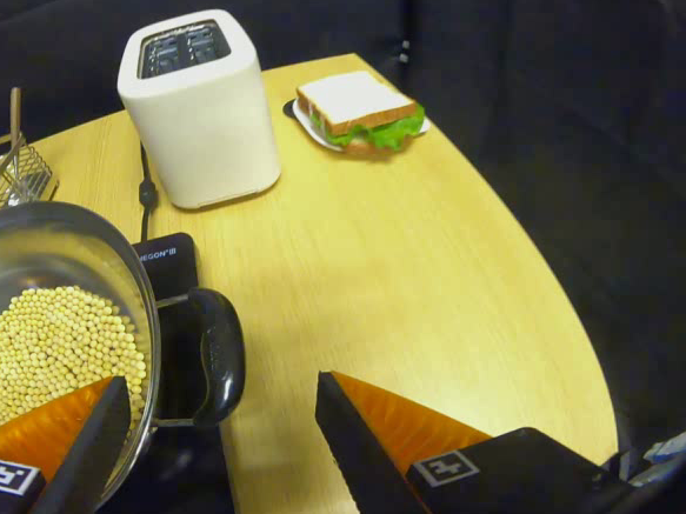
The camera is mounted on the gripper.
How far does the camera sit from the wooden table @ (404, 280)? Measured from the camera, the wooden table @ (404, 280) is 31.0 cm away.
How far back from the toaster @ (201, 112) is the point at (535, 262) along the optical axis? The depth gap between the toaster @ (201, 112) and the farther point at (535, 262) is 5.3 cm.
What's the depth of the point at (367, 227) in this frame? From the viewpoint of this photo, the point at (367, 227) is 34.3 cm away.
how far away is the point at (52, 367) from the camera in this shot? The point at (52, 367) is at a depth of 20.4 cm.
